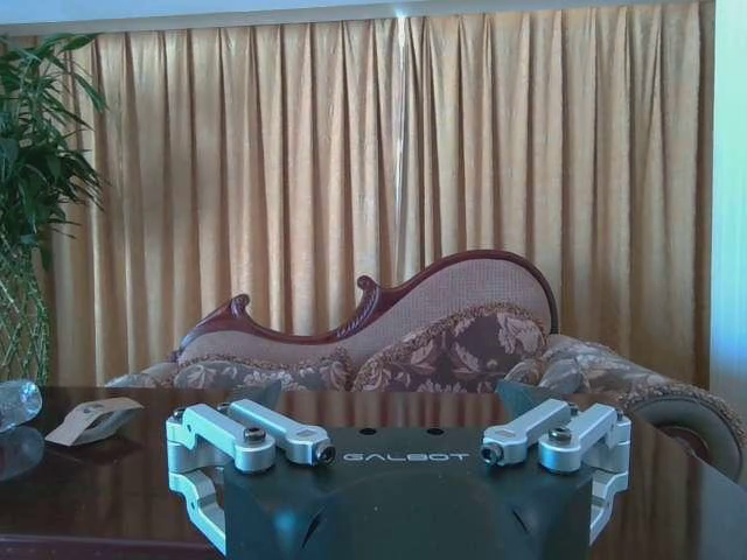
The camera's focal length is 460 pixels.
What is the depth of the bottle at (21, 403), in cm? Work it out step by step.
Actual size ≈ 6.2 cm
Edges: (21, 379), (21, 422)
Apparent size = 422 − 379 = 43 px
Distance from the camera = focal length × actual size ÷ apparent size = 460 × 6.2 ÷ 43 = 66.3 cm
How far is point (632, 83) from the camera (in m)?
2.427
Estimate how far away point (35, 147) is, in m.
1.924
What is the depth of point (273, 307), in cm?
259.4
